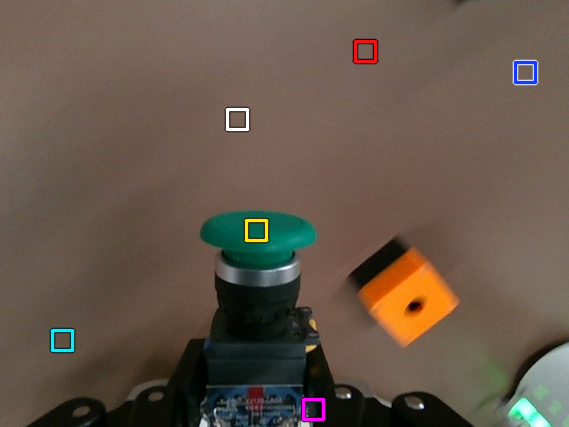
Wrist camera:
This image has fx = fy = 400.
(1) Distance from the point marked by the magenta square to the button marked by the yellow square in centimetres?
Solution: That's roughly 5.9 cm.
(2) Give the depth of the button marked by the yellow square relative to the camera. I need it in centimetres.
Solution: 13.1 cm, roughly.
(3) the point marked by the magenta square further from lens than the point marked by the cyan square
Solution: nope
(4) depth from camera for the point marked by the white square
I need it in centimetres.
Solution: Depth: 36.0 cm.
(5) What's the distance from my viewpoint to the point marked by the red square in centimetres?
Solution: It's roughly 36.0 cm from the lens.
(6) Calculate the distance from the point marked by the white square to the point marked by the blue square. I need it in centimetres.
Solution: Somewhere around 29.5 cm.
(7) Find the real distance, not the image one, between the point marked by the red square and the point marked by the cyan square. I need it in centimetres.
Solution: 41.5 cm or so.
